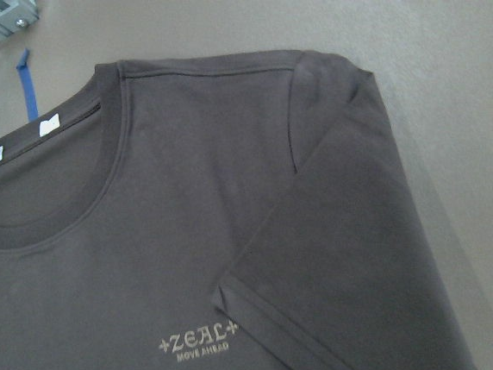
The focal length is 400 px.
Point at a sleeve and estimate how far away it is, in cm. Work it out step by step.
Location: (334, 285)
Opposite edges: (211, 301), (420, 224)
Apparent size = sqrt((420 - 211)^2 + (301 - 224)^2) = 223 px
True size: about 12.7 cm
Distance = focal length * true size / apparent size = 400 * 12.7 / 223 = 22.8 cm
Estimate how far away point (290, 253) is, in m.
0.23
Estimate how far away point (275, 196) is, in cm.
24.5
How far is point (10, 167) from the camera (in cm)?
31.7
